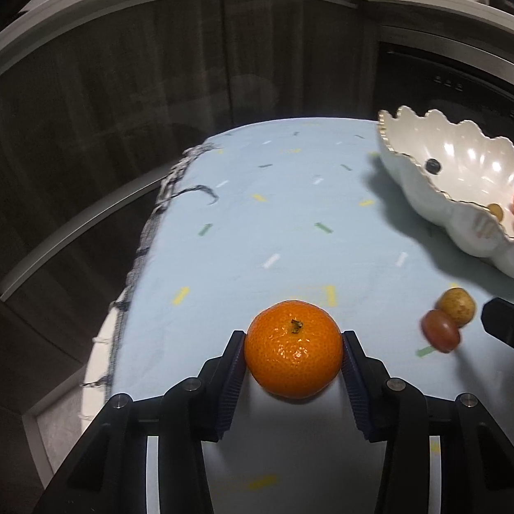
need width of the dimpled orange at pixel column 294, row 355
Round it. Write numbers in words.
Four centimetres

